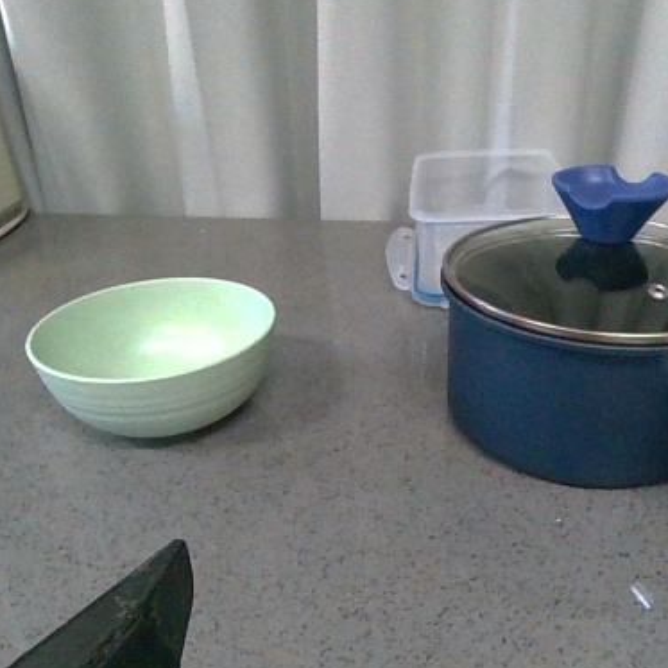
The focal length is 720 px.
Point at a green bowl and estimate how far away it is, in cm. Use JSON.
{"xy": [154, 357], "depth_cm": 46.1}
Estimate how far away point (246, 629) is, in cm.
28.6
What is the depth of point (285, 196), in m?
0.757
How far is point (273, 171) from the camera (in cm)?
73.6
